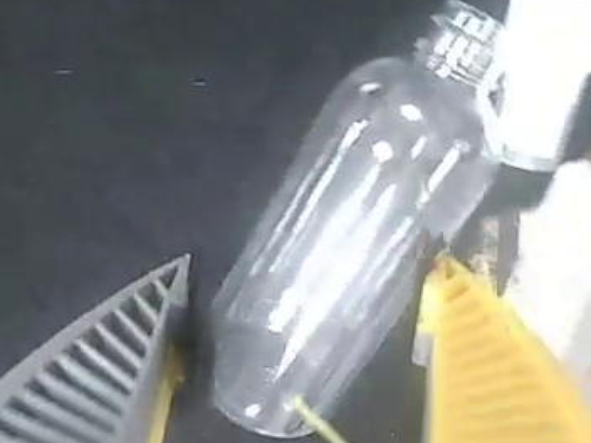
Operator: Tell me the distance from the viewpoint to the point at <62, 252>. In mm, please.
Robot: 224 mm.
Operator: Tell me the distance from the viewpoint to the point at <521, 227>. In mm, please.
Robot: 199 mm.
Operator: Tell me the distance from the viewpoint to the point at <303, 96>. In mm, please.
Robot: 195 mm.
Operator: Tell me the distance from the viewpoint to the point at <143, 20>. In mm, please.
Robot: 191 mm.
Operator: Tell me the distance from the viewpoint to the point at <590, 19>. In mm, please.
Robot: 160 mm.
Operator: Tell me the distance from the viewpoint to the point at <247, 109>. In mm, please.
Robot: 198 mm.
